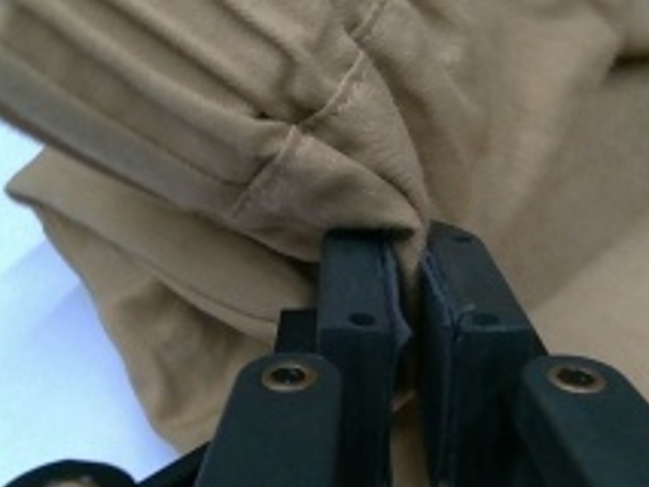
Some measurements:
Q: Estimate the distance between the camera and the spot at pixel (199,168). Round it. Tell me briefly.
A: Looks like 10 centimetres.
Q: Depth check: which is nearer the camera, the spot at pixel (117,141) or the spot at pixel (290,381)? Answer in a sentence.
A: The closer one is the spot at pixel (290,381).
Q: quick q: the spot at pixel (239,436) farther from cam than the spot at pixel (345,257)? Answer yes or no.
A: No
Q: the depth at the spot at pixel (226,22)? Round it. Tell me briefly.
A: 9 centimetres, roughly.
